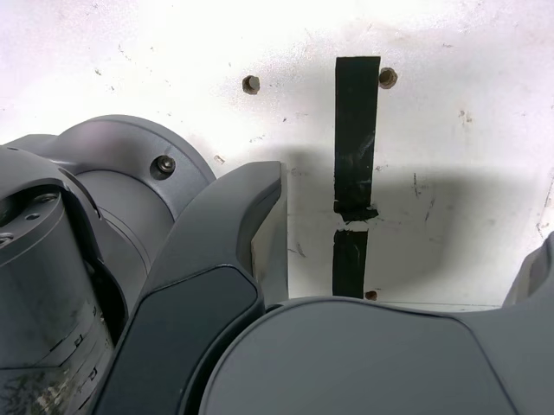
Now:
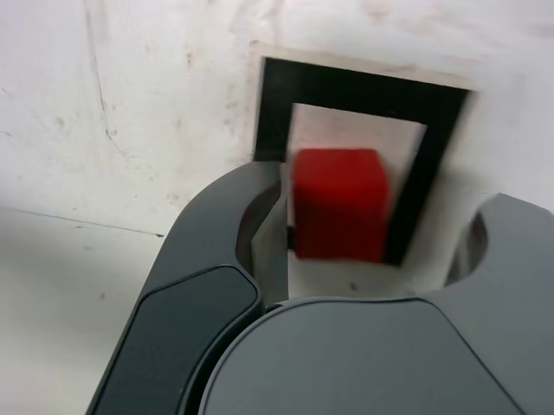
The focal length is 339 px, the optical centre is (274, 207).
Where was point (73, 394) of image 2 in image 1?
out of view
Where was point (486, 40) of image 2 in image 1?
out of view
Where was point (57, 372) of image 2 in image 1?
out of view
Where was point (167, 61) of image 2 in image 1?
out of view
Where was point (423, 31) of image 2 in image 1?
out of view
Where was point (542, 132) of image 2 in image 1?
out of view
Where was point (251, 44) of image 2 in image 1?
out of view
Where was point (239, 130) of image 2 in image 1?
out of view
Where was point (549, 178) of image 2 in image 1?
out of view
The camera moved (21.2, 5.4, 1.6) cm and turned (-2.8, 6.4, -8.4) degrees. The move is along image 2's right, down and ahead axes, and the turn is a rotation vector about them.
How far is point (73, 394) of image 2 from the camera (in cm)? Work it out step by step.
In image 1: out of view, so can't triangulate
Depth by eye ~ 32.0 cm
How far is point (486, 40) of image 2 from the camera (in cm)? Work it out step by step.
In image 1: out of view, so can't triangulate
Depth by eye ~ 14.0 cm
